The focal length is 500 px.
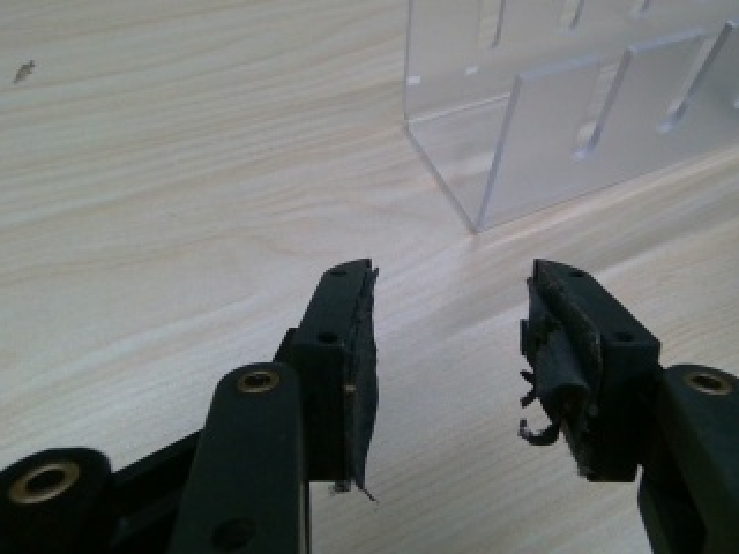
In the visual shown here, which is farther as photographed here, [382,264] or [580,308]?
[382,264]

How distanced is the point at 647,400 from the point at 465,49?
0.530 feet

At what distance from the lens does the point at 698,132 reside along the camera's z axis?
0.185 meters

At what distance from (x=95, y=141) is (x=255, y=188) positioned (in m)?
0.071

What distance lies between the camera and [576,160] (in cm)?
16.7

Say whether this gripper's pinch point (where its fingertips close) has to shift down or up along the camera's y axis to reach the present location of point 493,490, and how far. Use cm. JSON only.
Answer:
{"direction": "down", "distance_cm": 5.2}

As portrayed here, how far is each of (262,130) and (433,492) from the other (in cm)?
15.7

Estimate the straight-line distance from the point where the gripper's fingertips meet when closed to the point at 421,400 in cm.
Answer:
4.8

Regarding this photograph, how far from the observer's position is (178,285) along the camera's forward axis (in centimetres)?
17.4

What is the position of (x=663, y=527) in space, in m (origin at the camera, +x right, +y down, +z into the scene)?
(0.039, 0.033, 0.063)

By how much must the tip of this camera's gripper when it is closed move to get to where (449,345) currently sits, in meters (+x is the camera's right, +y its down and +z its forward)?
(0.007, 0.014, 0.048)

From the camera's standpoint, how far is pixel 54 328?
6.53 inches

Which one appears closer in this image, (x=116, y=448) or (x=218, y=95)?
(x=116, y=448)

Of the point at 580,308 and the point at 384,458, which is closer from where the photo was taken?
the point at 580,308

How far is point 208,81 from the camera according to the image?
232 millimetres

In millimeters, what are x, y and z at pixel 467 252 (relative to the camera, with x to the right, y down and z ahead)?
(36, -9, 180)

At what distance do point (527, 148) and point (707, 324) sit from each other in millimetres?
89

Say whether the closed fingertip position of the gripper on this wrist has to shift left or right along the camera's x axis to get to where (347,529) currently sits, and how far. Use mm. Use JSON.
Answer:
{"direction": "left", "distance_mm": 25}

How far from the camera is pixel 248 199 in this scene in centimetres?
19.4

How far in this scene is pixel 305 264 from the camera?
0.583 feet

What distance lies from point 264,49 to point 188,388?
0.557 feet

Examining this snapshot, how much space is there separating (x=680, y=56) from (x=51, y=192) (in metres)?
0.221

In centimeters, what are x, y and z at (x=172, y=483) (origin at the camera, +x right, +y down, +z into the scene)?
(-2.6, 2.7, 6.9)

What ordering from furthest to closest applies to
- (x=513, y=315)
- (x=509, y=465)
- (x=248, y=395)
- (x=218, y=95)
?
(x=218, y=95) → (x=513, y=315) → (x=509, y=465) → (x=248, y=395)

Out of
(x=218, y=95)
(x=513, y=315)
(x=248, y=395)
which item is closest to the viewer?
(x=248, y=395)

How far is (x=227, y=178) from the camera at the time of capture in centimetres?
20.0

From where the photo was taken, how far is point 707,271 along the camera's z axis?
17.4 cm
